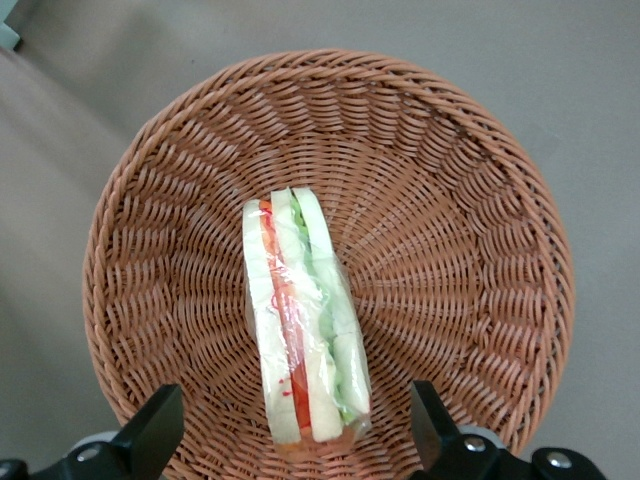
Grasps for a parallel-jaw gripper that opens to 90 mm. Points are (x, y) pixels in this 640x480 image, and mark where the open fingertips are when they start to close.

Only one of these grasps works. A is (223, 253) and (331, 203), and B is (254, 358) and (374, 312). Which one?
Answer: B

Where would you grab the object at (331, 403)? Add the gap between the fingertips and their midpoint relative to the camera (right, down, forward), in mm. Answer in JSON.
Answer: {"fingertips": [[245, 327], [374, 297]], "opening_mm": 72, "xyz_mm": [-8, 36, 208]}

